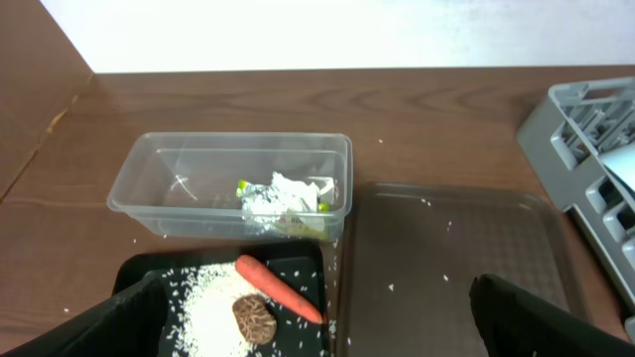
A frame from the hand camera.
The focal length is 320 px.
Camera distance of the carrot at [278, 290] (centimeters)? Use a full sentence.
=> From the viewpoint of this photo, the carrot at [278, 290] is 41.3cm away.
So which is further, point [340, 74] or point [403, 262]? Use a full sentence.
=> Of the two, point [340, 74] and point [403, 262], the farther is point [340, 74].
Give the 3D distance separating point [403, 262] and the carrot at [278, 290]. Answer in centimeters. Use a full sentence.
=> A string stretched from point [403, 262] to the carrot at [278, 290] would measure 17.4cm.
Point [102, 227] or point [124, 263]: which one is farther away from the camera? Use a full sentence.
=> Of point [102, 227] and point [124, 263], the more distant from the viewpoint is point [102, 227].
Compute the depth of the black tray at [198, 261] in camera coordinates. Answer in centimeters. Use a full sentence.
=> In this image, the depth of the black tray at [198, 261] is roughly 45.5cm.
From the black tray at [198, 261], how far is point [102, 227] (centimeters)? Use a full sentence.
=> The black tray at [198, 261] and point [102, 227] are 18.5cm apart.
